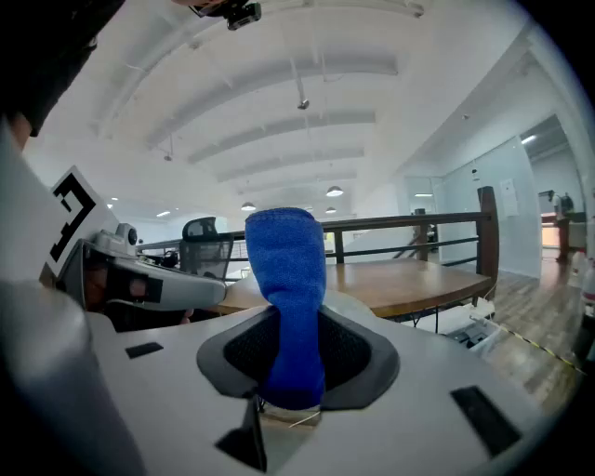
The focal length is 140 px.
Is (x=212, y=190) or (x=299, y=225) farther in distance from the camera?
(x=212, y=190)

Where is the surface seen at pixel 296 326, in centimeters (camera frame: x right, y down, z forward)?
(-0.1, 6.2, 8.9)

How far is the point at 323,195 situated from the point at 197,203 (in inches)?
202.90

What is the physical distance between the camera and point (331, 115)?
2593 mm

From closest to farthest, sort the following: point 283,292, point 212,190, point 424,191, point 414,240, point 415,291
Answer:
point 283,292, point 415,291, point 414,240, point 424,191, point 212,190

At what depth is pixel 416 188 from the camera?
2972 millimetres

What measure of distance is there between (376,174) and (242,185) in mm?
4769

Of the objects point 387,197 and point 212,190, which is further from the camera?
point 212,190

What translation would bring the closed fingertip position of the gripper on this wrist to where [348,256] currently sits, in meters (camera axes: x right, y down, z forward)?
(0.354, 0.072, 0.819)

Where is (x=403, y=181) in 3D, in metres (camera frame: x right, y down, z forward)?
(2.652, -1.409, 2.917)

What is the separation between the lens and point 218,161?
3.743 m

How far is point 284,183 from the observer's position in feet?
17.836

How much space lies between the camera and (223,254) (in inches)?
35.05

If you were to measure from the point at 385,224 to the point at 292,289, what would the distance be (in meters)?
0.986

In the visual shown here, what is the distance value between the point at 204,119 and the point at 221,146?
3.442 feet

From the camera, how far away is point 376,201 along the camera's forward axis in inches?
160.12

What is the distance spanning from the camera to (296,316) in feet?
0.294

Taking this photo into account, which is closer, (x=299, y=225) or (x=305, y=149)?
(x=299, y=225)

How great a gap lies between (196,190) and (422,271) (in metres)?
5.902

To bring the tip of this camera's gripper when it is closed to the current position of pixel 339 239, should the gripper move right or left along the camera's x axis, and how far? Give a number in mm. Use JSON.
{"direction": "right", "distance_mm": 296}

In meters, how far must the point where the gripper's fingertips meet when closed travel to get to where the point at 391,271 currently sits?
0.648

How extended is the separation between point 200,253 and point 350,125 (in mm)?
4013

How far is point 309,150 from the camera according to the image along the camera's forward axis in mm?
3839

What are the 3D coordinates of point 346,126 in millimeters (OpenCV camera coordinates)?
(1221, -2767, 2877)

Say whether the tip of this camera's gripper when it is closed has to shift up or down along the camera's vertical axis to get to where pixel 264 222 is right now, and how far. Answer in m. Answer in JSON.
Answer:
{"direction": "up", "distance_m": 0.064}

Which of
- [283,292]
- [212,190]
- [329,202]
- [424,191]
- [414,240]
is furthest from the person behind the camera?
[329,202]

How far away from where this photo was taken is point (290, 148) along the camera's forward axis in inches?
146.03
